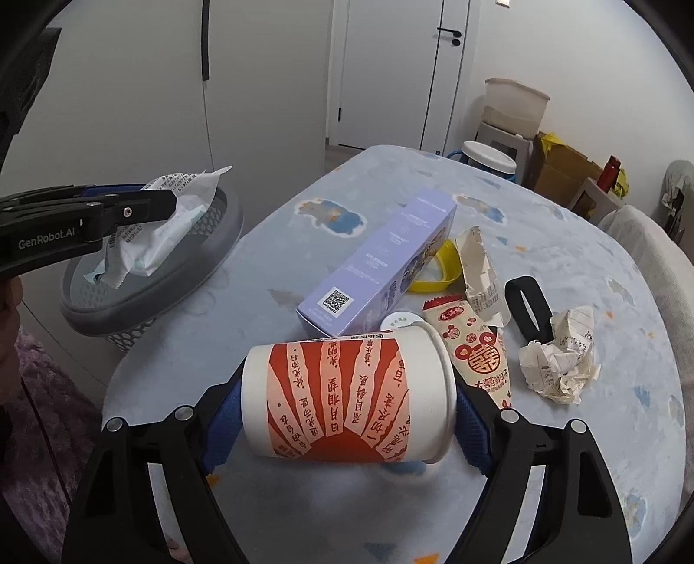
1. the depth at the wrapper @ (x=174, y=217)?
13.3 cm.
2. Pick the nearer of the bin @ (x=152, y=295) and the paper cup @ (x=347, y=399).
The paper cup.
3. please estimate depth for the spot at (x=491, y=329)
15.8 cm.
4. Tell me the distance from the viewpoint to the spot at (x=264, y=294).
21.1 cm.
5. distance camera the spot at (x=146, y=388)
14.1 cm.
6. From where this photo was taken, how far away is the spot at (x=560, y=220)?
38.4 cm.
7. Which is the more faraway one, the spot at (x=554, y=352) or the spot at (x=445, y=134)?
The spot at (x=445, y=134).
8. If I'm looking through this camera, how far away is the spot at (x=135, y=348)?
16.1 cm.
